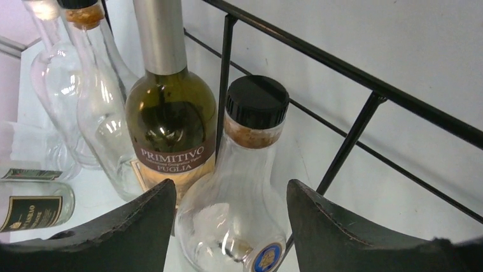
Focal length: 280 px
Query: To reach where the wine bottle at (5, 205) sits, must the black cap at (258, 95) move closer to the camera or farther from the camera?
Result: farther
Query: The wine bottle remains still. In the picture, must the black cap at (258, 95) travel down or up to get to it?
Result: down
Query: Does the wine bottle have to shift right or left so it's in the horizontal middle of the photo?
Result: right
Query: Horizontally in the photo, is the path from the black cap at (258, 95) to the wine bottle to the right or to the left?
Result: left
